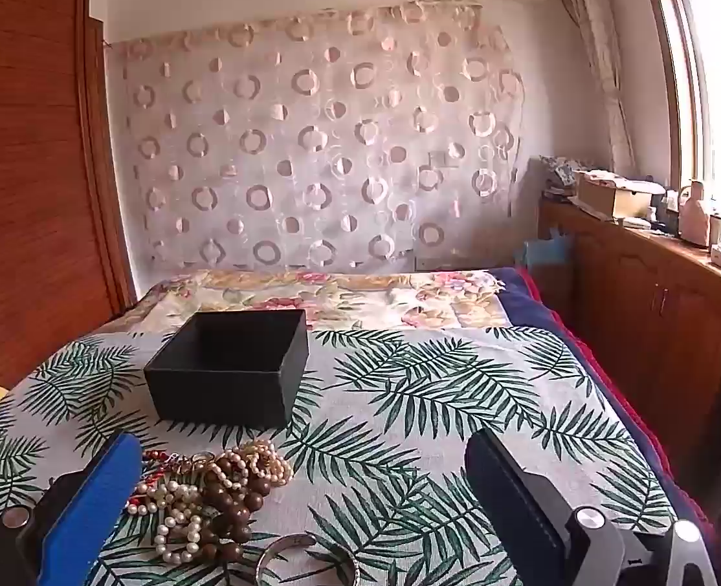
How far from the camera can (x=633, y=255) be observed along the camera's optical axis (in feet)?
4.298

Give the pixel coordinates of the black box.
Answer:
(228, 368)

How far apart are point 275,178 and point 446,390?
1.978 m

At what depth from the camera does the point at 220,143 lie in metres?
2.040

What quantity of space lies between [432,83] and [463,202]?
0.684 meters

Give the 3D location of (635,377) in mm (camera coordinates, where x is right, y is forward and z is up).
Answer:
(1105, 1279, -300)

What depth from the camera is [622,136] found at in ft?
5.427

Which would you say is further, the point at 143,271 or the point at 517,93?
the point at 143,271

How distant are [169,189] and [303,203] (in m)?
0.809

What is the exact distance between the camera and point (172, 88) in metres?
1.903

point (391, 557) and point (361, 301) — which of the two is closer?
point (391, 557)

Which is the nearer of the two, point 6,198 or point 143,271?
point 6,198

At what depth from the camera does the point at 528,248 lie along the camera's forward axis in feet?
5.884

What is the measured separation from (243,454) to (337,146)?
2017 millimetres

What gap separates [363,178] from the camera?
7.004 feet

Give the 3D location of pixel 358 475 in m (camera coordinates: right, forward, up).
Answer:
(0.002, 0.271, -0.133)

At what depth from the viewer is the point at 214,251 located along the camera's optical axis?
2.257m

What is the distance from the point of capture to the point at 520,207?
7.092 ft

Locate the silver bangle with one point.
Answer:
[307,577]
